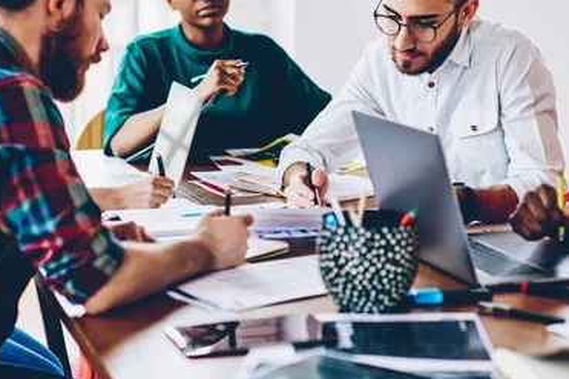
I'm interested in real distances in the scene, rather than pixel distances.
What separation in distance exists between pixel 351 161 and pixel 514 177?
22.0 inches

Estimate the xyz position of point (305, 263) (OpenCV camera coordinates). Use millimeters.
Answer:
(32, 109, 1496)

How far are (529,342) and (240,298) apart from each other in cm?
38

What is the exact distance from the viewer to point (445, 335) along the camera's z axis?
1.11m

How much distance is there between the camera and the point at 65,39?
145cm

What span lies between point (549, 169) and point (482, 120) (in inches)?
8.8

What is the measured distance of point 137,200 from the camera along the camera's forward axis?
6.26 feet

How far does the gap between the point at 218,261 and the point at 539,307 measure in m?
0.46

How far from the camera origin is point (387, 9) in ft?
7.04

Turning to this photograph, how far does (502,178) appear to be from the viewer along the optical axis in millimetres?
2225

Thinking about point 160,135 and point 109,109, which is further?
point 109,109

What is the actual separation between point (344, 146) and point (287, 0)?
6.10 feet

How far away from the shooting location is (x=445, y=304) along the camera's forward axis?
1.27 meters

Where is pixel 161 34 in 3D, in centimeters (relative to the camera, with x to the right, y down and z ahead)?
(-38, -49, 319)

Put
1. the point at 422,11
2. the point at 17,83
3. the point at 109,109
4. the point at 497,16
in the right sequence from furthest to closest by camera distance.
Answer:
the point at 497,16 > the point at 109,109 > the point at 422,11 > the point at 17,83

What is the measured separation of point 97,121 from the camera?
344cm

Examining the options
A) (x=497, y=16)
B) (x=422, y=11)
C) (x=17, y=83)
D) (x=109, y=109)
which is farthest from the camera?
(x=497, y=16)

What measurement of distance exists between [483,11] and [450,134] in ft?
6.79

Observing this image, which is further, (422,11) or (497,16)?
(497,16)

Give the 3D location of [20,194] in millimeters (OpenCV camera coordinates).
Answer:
(-311, 5, 1212)

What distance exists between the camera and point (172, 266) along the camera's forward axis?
1353 mm

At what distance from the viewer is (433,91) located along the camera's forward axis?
2.34 meters

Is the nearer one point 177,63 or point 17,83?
point 17,83
